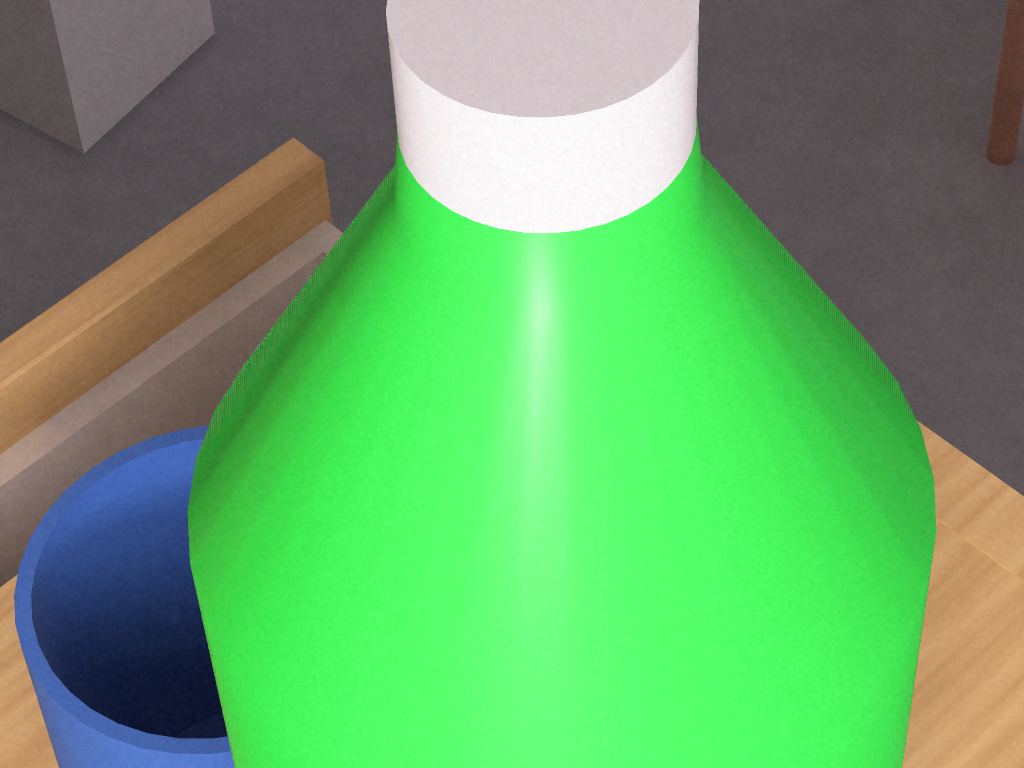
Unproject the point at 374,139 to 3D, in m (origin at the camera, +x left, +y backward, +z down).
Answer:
(0.134, -2.686, -0.239)

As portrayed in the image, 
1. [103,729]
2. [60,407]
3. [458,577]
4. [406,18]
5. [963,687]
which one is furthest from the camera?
[60,407]

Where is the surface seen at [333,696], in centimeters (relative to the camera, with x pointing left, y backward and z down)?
(1.9, -30.0, 3.4)

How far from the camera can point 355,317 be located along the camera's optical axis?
288 millimetres

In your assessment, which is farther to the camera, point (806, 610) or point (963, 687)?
point (963, 687)

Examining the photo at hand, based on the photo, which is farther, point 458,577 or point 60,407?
point 60,407

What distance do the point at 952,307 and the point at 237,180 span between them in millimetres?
1882

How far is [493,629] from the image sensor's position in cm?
28.8

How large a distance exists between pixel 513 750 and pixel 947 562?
31.9cm

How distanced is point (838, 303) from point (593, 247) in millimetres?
2285

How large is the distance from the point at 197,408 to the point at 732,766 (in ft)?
1.420

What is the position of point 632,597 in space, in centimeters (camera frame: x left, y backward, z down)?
(-1.3, -28.7, 2.2)

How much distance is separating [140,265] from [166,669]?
16.0 centimetres

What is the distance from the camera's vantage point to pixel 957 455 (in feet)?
2.021

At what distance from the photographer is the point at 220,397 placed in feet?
2.366

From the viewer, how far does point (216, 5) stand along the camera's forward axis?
2.814 meters

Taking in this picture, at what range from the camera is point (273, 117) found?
271.0 cm

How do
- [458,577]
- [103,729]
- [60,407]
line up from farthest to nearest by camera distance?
[60,407] → [103,729] → [458,577]

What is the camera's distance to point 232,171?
2666 mm

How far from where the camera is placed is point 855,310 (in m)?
2.528

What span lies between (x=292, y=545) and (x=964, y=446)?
2.168m

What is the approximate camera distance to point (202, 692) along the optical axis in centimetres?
56.8
